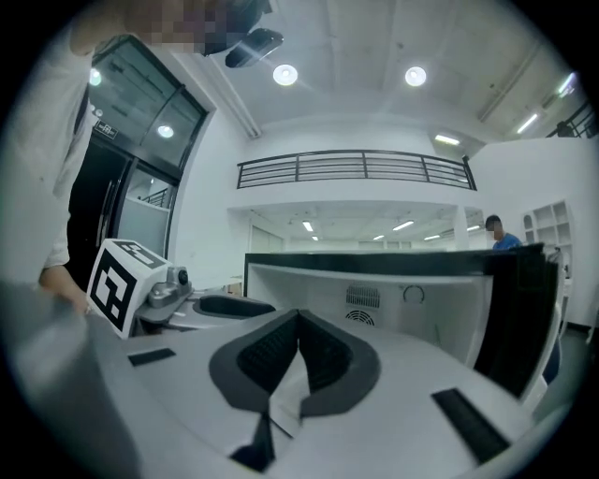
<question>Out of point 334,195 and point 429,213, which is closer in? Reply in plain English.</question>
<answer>Point 334,195 is closest.</answer>
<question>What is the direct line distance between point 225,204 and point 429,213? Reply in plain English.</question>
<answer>Around 5.51 m, point to point.</answer>
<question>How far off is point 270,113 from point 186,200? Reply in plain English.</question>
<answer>About 3.15 m.</answer>
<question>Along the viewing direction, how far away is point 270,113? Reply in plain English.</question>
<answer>3.01 m.</answer>
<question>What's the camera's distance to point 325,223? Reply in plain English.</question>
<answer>Maybe 4.78 m.</answer>
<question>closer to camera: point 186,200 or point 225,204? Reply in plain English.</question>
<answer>The nearer one is point 186,200.</answer>
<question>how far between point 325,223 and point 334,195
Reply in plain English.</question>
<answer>Estimated: 2.16 m.</answer>
